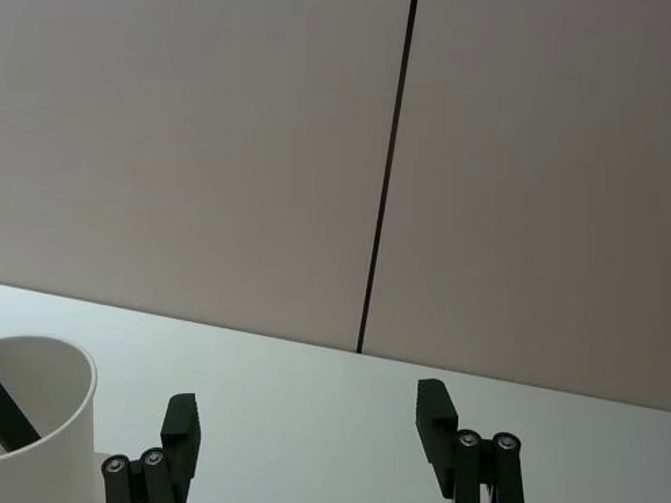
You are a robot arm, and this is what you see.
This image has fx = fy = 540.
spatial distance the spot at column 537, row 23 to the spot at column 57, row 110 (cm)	35.8
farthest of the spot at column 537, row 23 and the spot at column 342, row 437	spot at column 342, row 437
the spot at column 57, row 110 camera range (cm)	41.2
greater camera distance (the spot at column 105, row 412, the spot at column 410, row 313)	spot at column 410, row 313
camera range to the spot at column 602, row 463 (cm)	41.2
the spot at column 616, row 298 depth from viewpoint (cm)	42.3
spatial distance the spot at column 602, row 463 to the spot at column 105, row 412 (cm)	37.5
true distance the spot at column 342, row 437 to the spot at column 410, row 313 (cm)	11.8
